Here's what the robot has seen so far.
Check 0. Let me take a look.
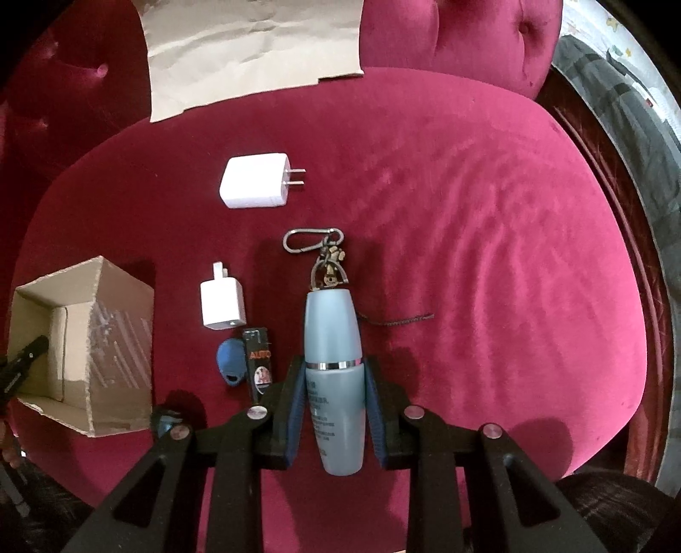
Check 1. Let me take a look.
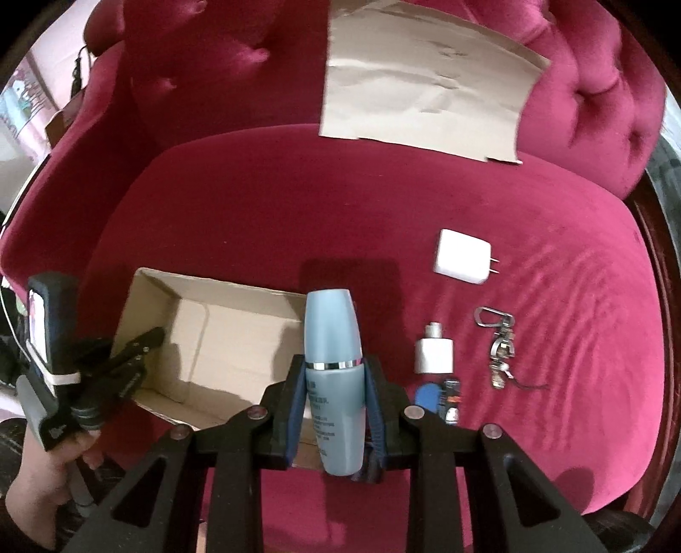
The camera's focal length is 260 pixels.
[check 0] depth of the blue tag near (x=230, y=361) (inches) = 6.6
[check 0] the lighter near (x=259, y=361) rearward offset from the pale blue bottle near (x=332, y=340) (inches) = 2.2
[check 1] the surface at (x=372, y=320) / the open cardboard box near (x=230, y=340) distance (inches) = 5.5
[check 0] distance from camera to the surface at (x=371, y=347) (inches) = 6.9
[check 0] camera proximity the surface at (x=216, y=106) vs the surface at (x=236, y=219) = surface at (x=236, y=219)
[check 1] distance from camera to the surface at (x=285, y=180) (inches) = 12.1
